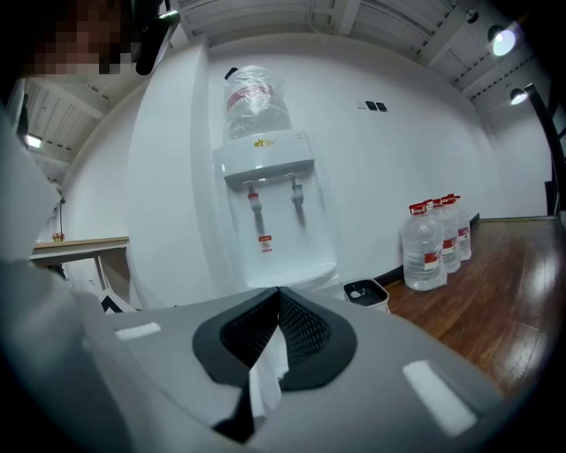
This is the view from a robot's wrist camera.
Input: Find which of the dispenser at pixel (274, 212) and point (183, 290) lies farther from the camera.
Output: point (183, 290)
Input: Is point (382, 177) farther from the camera than point (271, 280)? Yes or no?
Output: yes
Input: does point (279, 115) sit closer to the lens than point (393, 172) does
Yes or no?
Output: yes
Input: Let me know whether point (283, 196) is farther from the camera than 50 centimetres. Yes or no?
Output: no
Input: does point (234, 205) exceed 20 centimetres in distance from the camera
Yes or no?
Output: yes
Input: Say how far point (382, 177) is from the dispenser at pixel (274, 212). Use cm.
Output: 85.6
Input: Please give distance of point (393, 172) from point (279, 115). Use cm.
Output: 90.1
Input: How far off is point (183, 290) from point (234, 205)? Use cm.
Output: 49.1
